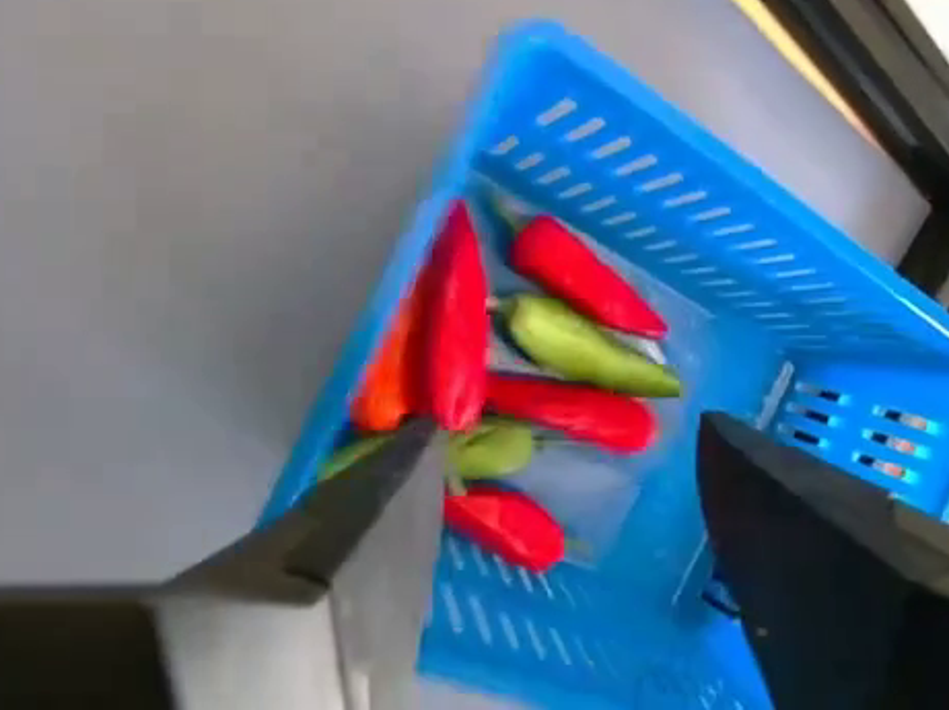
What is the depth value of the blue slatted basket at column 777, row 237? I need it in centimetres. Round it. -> It's about 14 cm away.
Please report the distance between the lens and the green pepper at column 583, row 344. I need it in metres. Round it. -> 0.17 m.
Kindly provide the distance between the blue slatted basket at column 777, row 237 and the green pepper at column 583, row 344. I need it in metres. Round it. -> Looks like 0.05 m.
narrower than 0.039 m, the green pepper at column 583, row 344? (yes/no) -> yes
